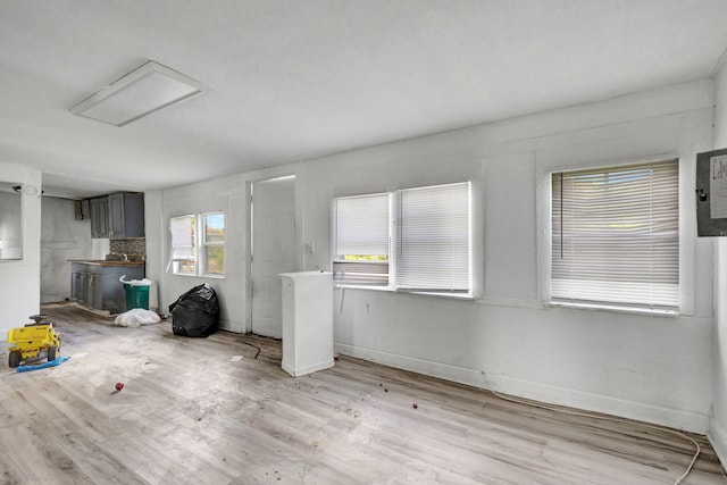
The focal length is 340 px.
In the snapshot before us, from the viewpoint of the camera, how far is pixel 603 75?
2.38m

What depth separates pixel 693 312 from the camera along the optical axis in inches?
96.4

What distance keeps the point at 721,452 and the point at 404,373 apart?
236cm

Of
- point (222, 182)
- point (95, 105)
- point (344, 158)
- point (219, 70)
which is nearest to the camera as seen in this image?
point (219, 70)

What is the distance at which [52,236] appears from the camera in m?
8.18

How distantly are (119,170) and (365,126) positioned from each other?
4.16 m

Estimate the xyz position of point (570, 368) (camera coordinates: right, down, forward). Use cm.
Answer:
(173, 105, 287)

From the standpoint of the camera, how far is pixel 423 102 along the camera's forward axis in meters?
2.83

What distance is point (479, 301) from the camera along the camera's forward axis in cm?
331

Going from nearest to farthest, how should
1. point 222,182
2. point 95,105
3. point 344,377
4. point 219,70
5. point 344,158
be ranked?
1. point 219,70
2. point 95,105
3. point 344,377
4. point 344,158
5. point 222,182

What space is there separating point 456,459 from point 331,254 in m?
2.71

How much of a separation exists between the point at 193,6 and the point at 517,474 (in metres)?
3.12

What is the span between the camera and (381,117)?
10.3 ft

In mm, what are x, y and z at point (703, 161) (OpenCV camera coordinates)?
(1948, -462, 1965)

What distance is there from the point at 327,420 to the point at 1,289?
549 cm

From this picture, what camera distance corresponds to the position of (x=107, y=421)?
2.65m

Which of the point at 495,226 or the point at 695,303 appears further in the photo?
the point at 495,226

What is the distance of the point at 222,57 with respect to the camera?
214cm

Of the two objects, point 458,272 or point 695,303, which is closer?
point 695,303

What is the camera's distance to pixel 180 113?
3.00 meters

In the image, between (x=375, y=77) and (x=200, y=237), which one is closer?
(x=375, y=77)

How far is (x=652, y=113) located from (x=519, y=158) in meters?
0.95

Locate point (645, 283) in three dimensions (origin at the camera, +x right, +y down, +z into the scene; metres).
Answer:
(2.17, 0.31, 2.63)
